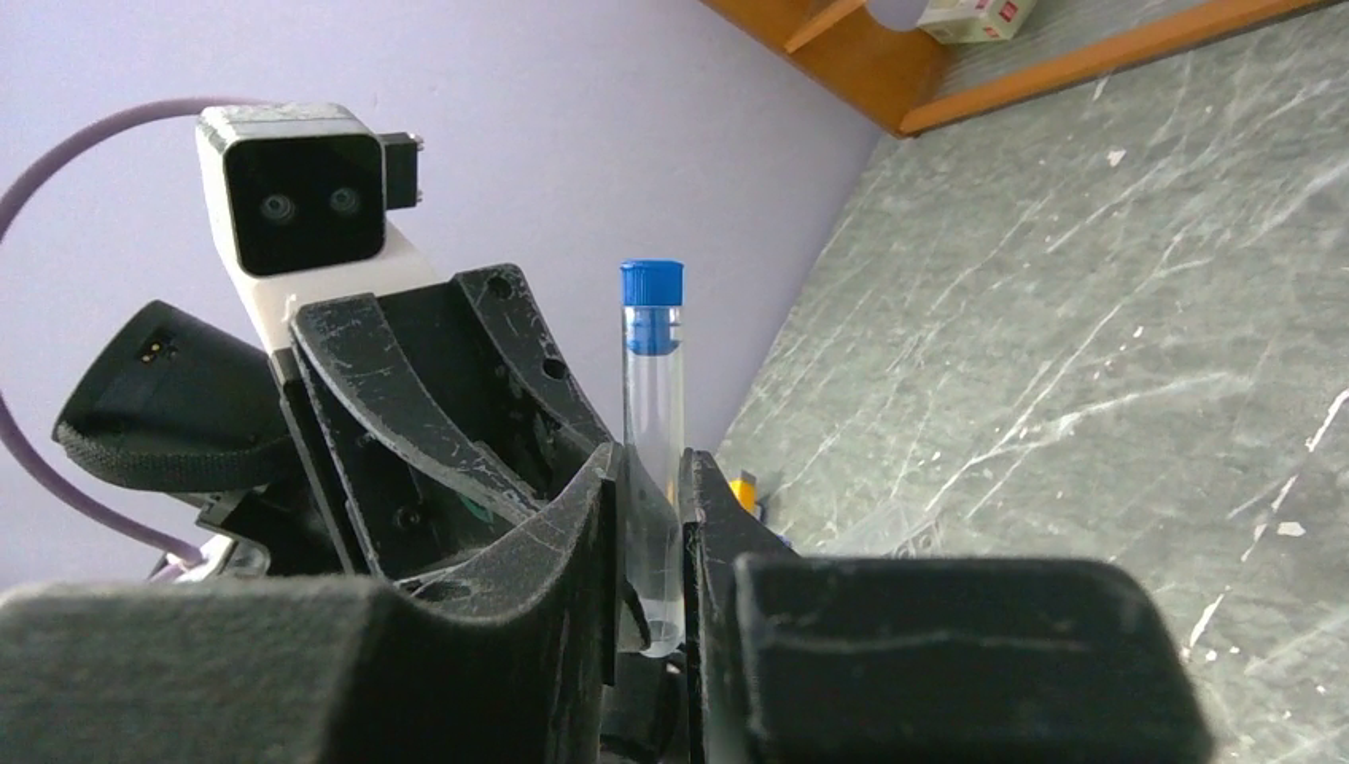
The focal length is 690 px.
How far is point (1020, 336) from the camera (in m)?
0.445
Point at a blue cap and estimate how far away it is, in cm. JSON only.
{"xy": [653, 277], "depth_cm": 13.8}
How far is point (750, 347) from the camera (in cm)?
76.8
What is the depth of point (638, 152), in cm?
68.8
